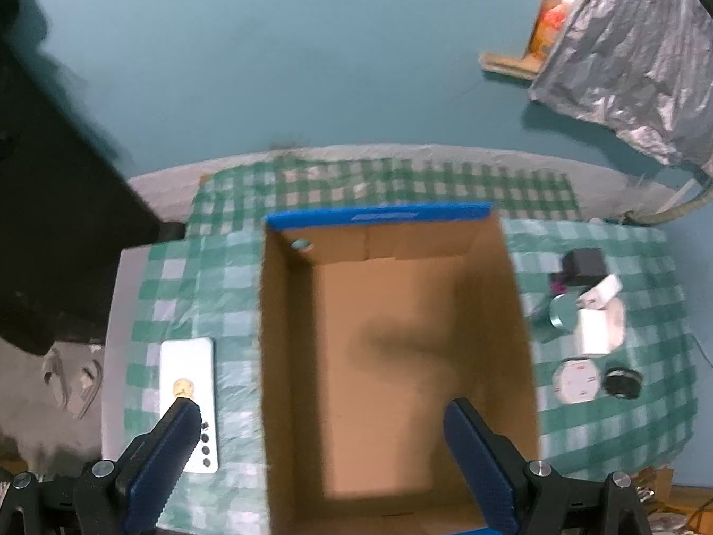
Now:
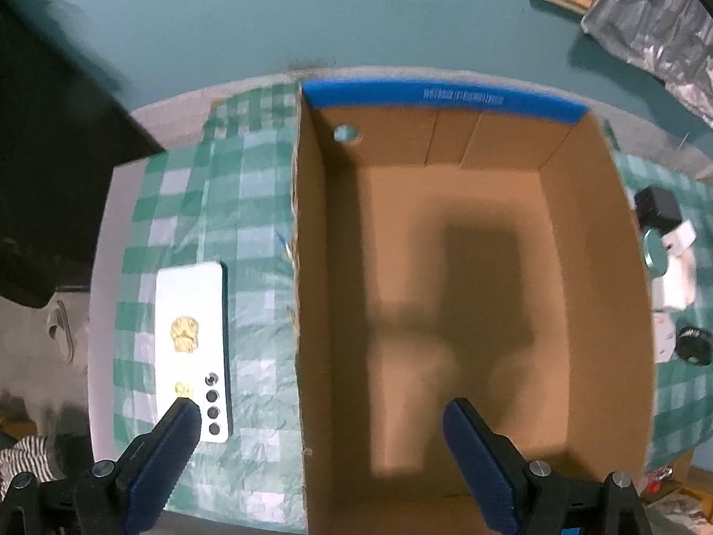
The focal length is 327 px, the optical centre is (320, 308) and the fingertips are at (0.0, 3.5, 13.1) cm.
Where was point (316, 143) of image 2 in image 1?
[279, 251]
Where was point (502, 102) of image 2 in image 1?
[415, 215]
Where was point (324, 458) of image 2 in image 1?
[286, 484]
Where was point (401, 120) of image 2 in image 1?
[341, 233]
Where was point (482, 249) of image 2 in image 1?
[413, 324]
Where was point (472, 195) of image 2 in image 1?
[405, 281]
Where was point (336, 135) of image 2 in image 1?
[293, 245]
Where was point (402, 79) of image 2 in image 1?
[336, 209]
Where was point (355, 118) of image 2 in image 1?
[306, 235]
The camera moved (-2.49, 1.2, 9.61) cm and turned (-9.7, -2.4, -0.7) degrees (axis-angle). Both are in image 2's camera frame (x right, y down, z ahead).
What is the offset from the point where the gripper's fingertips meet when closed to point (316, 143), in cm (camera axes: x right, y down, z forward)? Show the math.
In image 1: (279, 251)
Lens distortion: too large to triangulate
Depth by eye ≈ 23.7 cm
Right of the camera ≈ -0.3 cm
Down from the camera ≈ -13.1 cm
From the fingertips = (right, down, depth) - fingertips = (-0.3, -13.1, 23.7) - (0.0, 3.5, 13.1) = (-0.3, -16.6, 10.6) cm
Between the fingers? no
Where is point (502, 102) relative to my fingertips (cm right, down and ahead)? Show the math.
In image 1: (415, 215)
Lens distortion: too large to triangulate
Depth by eye ≈ 17.0 cm
Right of the camera ≈ 12.9 cm
Down from the camera ≈ -14.6 cm
From the fingertips = (right, down, depth) - fingertips = (12.9, -14.6, 17.0) - (0.0, 3.5, 13.1) = (12.9, -18.1, 3.9) cm
Between the fingers? no
